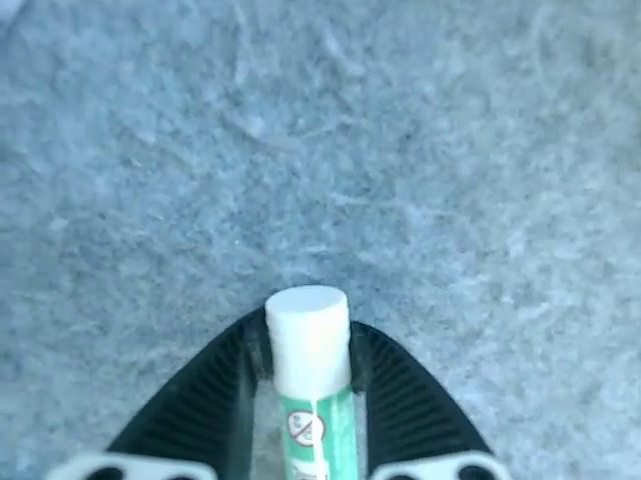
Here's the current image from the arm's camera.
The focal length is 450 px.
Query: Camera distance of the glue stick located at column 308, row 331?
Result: 0.10 metres
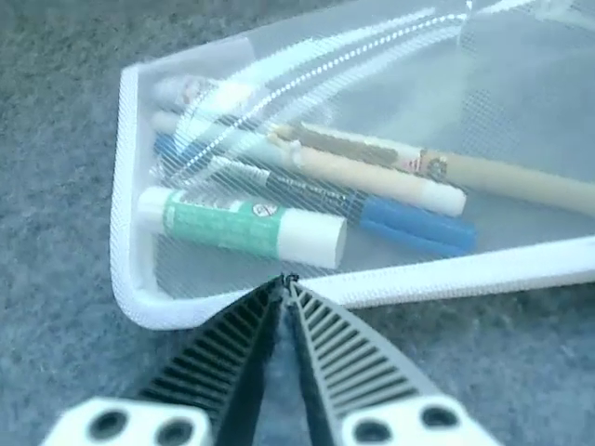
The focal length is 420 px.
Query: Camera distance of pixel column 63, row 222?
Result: 0.20 metres
